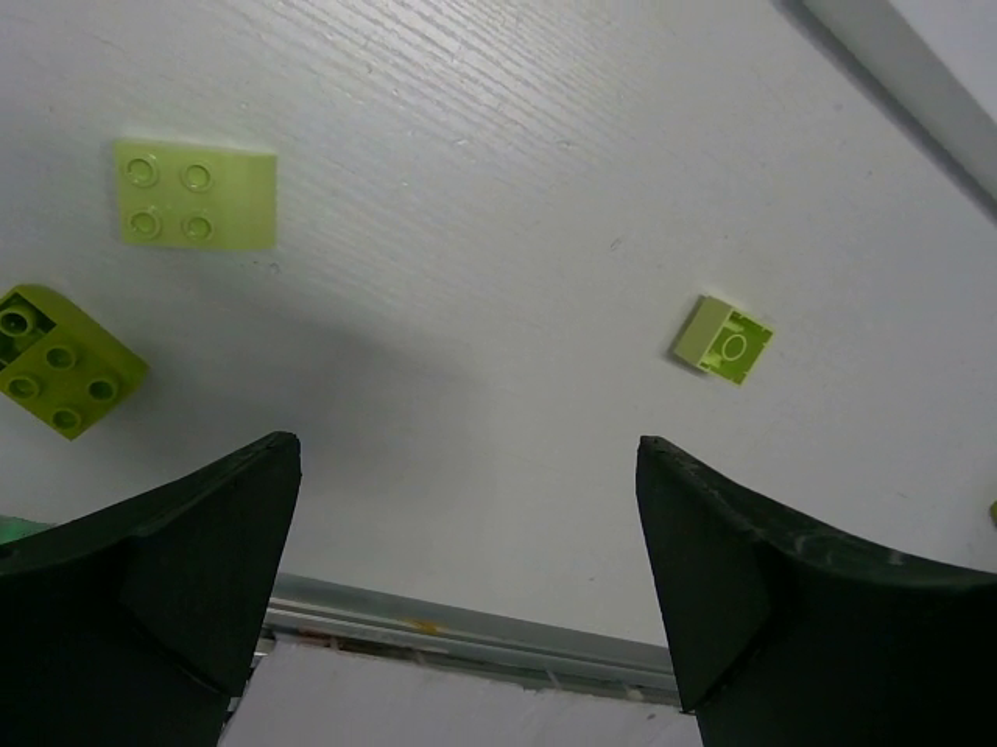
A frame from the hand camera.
Q: Is it true that the pale green brick near (195, 193) is anywhere but the right half of the image?
A: yes
Q: In a coordinate system for this image where y increases upward, would the lime brick near (63, 361) get a lower y value than the pale green brick near (195, 193)?
A: yes
Q: With x growing to the right, is centre_x minus the lime brick near (63, 361)'s x greater than zero?
A: yes
